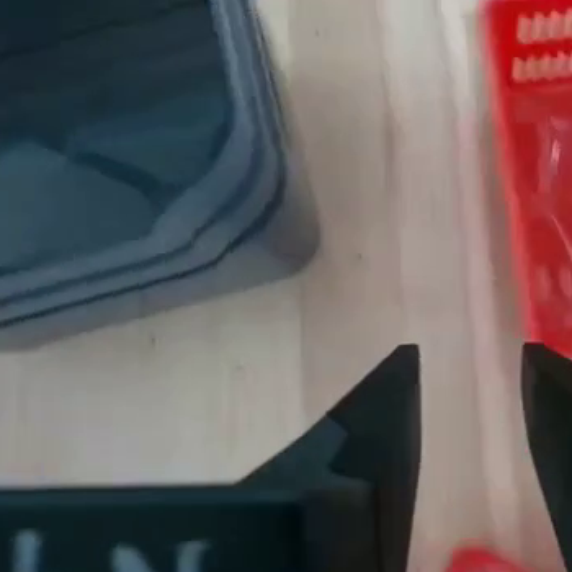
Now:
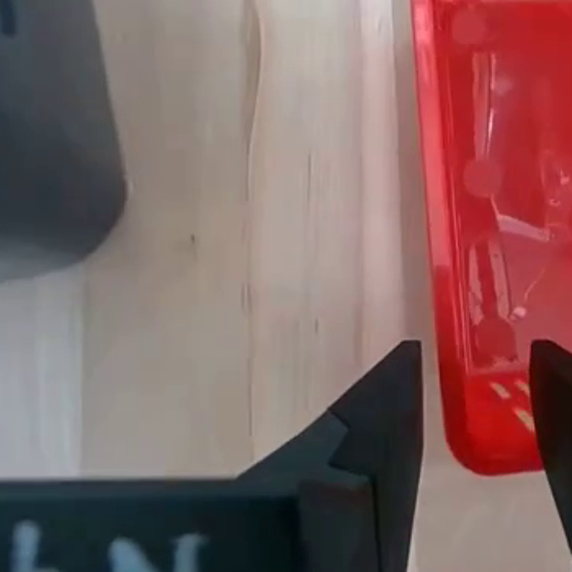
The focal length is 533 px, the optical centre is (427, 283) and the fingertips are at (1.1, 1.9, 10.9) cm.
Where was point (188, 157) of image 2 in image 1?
[356, 206]
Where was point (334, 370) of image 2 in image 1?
[453, 337]
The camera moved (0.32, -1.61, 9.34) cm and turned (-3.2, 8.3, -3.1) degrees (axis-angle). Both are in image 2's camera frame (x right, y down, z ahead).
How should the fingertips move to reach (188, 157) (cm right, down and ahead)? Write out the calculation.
In image 1: (356, 206)
Lens distortion: small
Corrected for the turn = (356, 206) rotated by (3.2, -8.3, 3.1) degrees = (280, 166)
Shift in x = 280 - 188 = 92 px
Pixels from centre = 280 - 427 = -147 px
Depth = (focal length * move right - pixels from centre * move ahead) / shift = (533 * 0.32 - (-147) * 9.34) / 92 = (170.56 - (-1372.98)) / 92 = 1543.54 / 92 = 16.8 cm
Right of the camera = (x - centre x) * depth / focal length = (188 - 427) * 16.8 / 533 = -7.5 cm
Down from the camera = (y - centre y) * depth / focal length = (157 - 283) * 16.8 / 533 = -4.0 cm
Offset = (right, down, depth) - fingertips = (-7.5, -4.0, 16.8) - (1.1, 1.9, 10.9) = (-8.6, -5.9, 5.9) cm
If I closed now, would that point be between the fingertips? no
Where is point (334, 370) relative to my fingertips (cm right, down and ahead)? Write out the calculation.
In image 1: (453, 337)
Lens distortion: small
Corrected for the turn = (453, 337) rotated by (3.2, -8.3, 3.1) degrees = (374, 306)
Shift in y = 306 - 370 = -64 px
Pixels from centre = 306 - 283 = 23 px
Depth = (focal length * move down - pixels from centre * move ahead) / shift = (533 * (-1.61) - 23 * 9.34) / (-64) = (-858.13 - 214.82) / (-64) = -1072.95 / (-64) = 16.8 cm
Right of the camera = (x - centre x) * depth / focal length = (334 - 427) * 16.8 / 533 = -2.9 cm
Down from the camera = (y - centre y) * depth / focal length = (370 - 283) * 16.8 / 533 = 2.7 cm
Offset = (right, down, depth) - fingertips = (-2.9, 2.7, 16.8) - (1.1, 1.9, 10.9) = (-4.0, 0.8, 5.9) cm
If I closed now, would that point be between the fingertips? no
